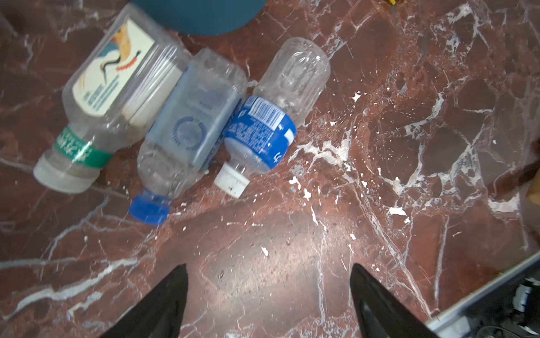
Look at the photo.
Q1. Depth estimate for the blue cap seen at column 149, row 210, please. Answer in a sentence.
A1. Relative to the camera, the blue cap seen at column 149, row 210 sits at a depth of 172 millimetres.

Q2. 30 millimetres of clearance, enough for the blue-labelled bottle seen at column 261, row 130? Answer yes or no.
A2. No.

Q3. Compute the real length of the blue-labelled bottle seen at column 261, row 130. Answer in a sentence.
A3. The longest measurement of the blue-labelled bottle seen at column 261, row 130 is around 159 millimetres.

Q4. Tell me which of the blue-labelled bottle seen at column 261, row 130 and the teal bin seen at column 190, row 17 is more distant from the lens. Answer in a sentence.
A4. Between the blue-labelled bottle seen at column 261, row 130 and the teal bin seen at column 190, row 17, the more distant from the lens is the teal bin.

